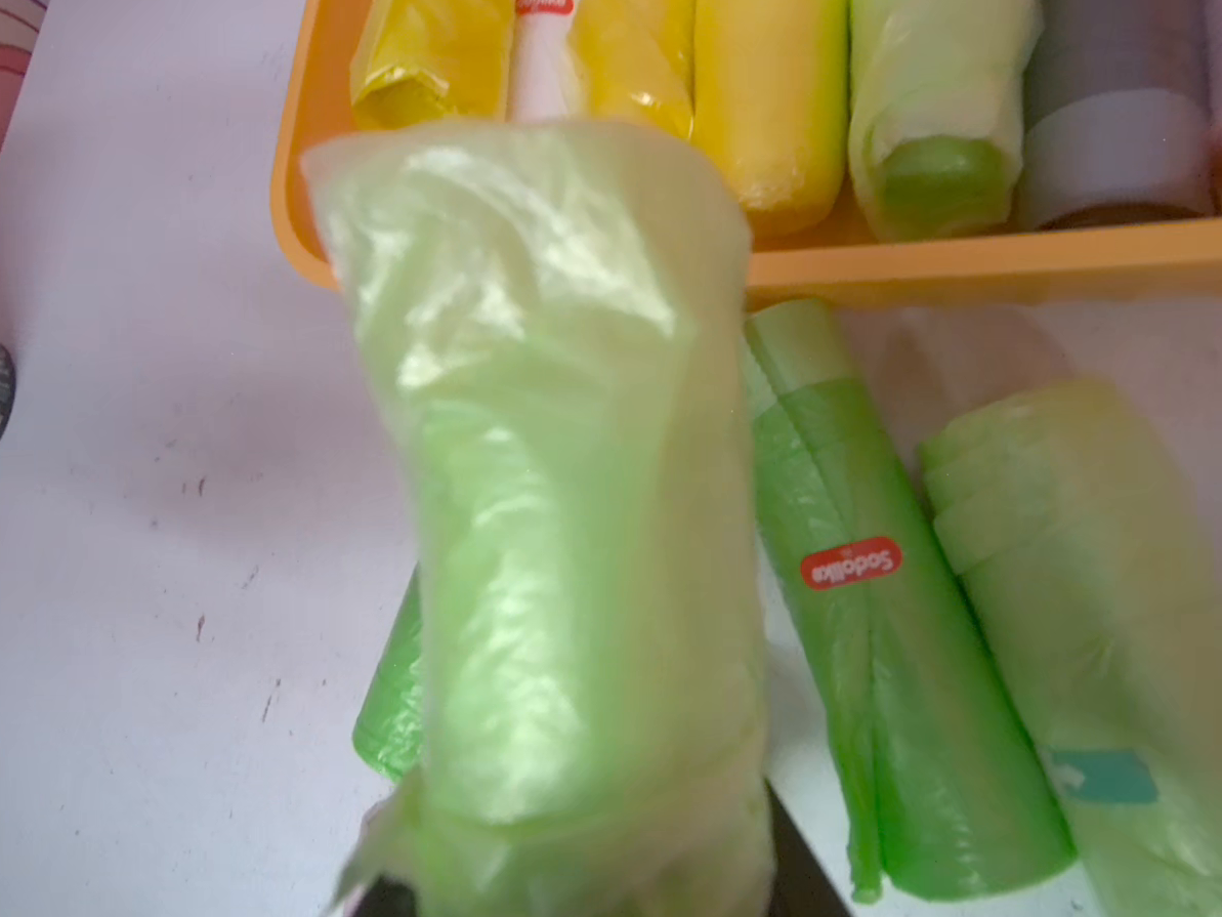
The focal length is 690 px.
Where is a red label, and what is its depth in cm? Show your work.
Location: (866, 559)
Endpoints: (802, 575), (900, 552)
Size in the image = sqrt((900 - 802)**2 + (575 - 552)**2) = 101 px
Physical size ~ 2.6 cm
Depth = focal length * physical size / size in the image = 690 * 2.6 / 101 = 17.8 cm
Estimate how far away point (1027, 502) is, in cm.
16.4
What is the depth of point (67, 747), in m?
0.346
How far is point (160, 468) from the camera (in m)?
0.363
